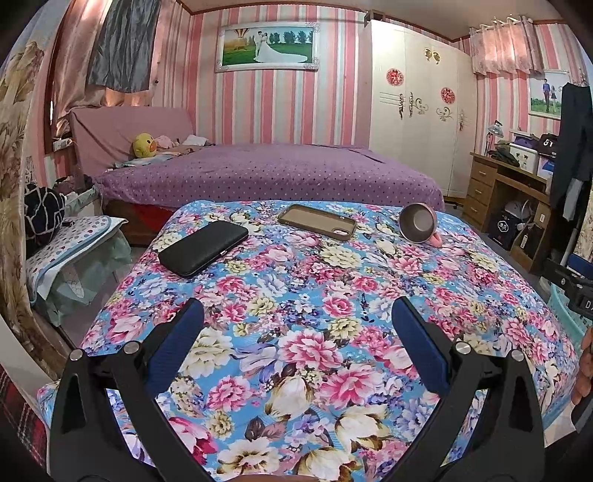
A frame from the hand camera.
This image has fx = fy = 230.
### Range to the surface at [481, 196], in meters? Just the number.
1.70

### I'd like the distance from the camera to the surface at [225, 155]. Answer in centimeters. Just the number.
150

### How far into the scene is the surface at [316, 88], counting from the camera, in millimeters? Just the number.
2442

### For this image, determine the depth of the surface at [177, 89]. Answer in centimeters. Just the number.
218

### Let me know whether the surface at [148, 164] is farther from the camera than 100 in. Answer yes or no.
No

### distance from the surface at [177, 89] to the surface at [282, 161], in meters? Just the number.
2.24

